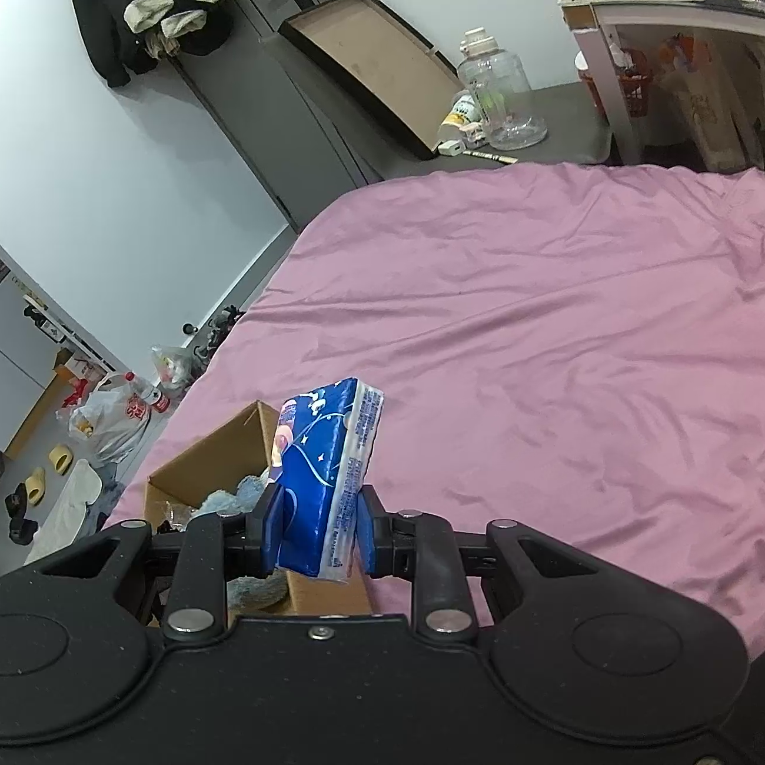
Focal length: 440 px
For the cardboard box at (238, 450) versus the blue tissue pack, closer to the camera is the blue tissue pack.
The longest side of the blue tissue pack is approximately 6.0 centimetres.
